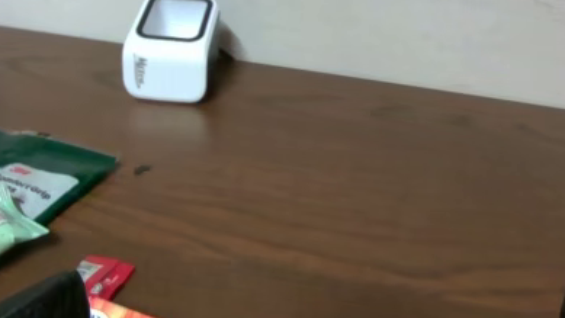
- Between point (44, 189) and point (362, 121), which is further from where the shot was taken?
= point (362, 121)
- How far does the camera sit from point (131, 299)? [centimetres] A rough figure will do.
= 30
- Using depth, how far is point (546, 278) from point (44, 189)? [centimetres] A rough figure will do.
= 37
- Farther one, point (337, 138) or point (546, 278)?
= point (337, 138)
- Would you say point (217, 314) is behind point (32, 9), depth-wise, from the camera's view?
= nope
